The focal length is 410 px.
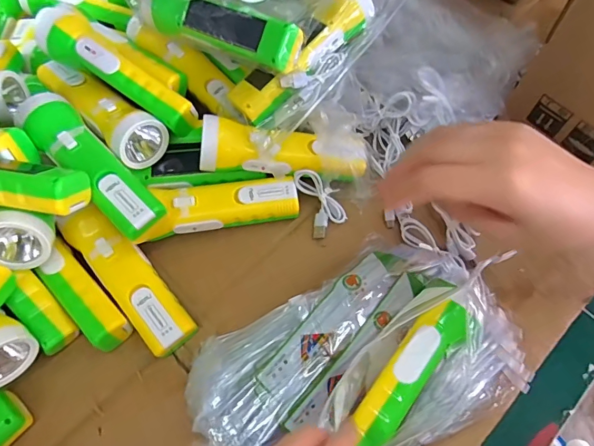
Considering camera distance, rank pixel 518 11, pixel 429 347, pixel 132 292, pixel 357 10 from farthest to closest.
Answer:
pixel 518 11
pixel 357 10
pixel 132 292
pixel 429 347

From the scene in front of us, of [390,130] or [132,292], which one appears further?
[390,130]

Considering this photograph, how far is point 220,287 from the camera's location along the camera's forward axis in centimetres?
40.0

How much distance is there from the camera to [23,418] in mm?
355

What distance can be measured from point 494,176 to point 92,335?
1.092 ft

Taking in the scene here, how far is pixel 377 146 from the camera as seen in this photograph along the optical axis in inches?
17.99

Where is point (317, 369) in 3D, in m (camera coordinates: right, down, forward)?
(0.017, 0.122, 0.340)

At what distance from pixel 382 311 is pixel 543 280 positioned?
17.0 centimetres

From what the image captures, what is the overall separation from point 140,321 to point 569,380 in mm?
393

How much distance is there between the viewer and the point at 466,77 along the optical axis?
16.44 inches

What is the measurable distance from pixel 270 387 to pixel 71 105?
1.065ft

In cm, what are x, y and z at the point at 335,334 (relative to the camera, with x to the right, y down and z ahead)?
(3.3, 9.5, 34.7)

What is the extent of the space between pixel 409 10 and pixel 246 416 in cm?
45.7

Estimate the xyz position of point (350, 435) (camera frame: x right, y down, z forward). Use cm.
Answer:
(3.2, 12.6, 24.2)

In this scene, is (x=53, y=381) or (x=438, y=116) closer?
(x=53, y=381)

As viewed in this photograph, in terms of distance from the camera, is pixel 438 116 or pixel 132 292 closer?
pixel 132 292

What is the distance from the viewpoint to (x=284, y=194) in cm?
40.8

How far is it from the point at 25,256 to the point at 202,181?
168 mm

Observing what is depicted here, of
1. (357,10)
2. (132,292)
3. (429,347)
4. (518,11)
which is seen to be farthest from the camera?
(518,11)

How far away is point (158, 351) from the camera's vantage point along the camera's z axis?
0.36 meters

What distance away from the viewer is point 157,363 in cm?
37.5

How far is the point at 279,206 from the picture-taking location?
407mm

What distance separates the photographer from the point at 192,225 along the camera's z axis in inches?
15.95
